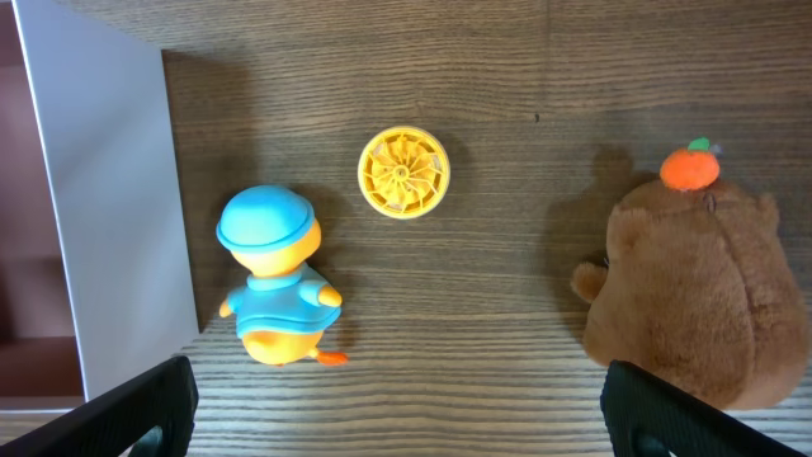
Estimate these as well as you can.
<question>Is there more horizontal room between the brown plush toy and the right edge of the photo than between it and the left edge?</question>
<answer>No.</answer>
<question>Someone behind the camera has a finger on the yellow disc. Should I tell them to slide it right or left to reach the brown plush toy?</question>
<answer>Right.</answer>
<question>If the photo is flipped horizontally, on which side of the blue hat would the yellow disc appear: left or right?</question>
<answer>Left.</answer>
<question>Would the blue hat get closer to the centre if the camera's view shifted right?</question>
<answer>No.</answer>
